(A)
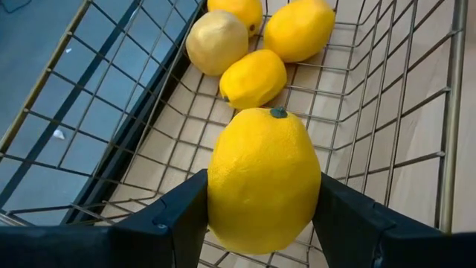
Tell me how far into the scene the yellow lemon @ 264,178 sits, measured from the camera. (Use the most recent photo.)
It's about 3.2 inches away.
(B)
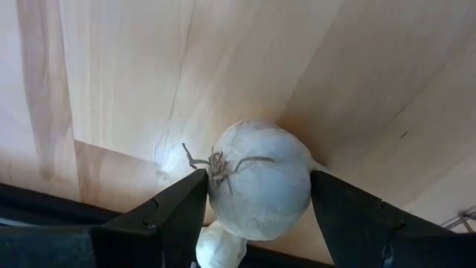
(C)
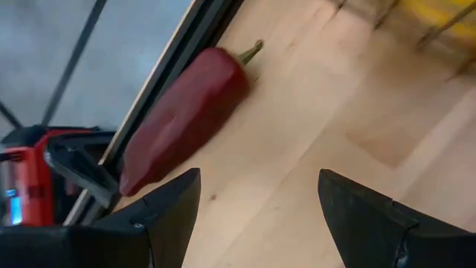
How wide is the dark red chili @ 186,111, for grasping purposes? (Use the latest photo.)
It measures about 1.7 inches.
